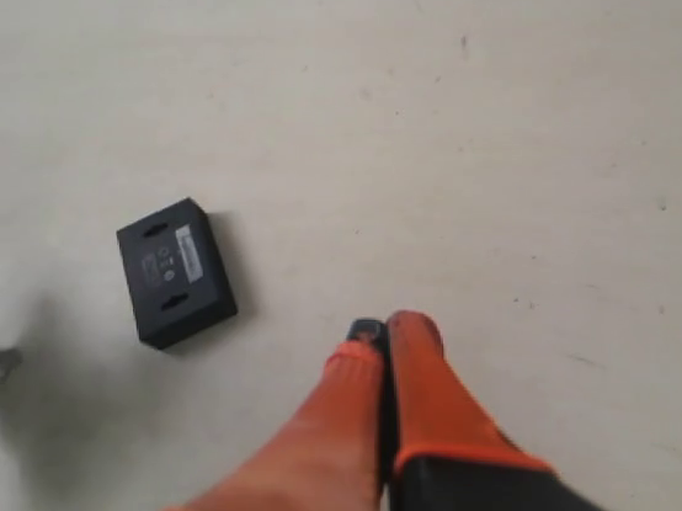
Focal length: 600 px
> I need the approach-axis distance from the fingertips to the pale barcode label seen at x=192, y=265. (Unit: m) Return JSON.
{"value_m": 0.239}
> From the wrist camera, does the pale barcode label seen at x=192, y=265 show up left or right of the gripper? Return JSON.
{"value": "left"}
